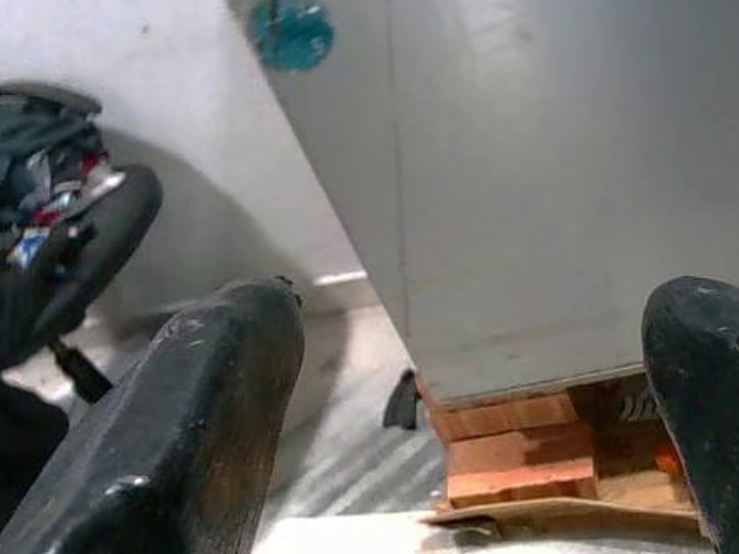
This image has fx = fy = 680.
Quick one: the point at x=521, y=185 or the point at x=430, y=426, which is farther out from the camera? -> The point at x=430, y=426 lies farther out.
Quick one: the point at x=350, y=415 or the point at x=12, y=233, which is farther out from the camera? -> The point at x=350, y=415 lies farther out.
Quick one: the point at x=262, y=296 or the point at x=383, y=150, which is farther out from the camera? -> The point at x=383, y=150 lies farther out.
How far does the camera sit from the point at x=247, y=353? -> Somewhere near 78 millimeters.
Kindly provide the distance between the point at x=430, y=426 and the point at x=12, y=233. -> ~701 millimeters
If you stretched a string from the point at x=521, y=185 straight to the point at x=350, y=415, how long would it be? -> Roughly 693 millimeters.
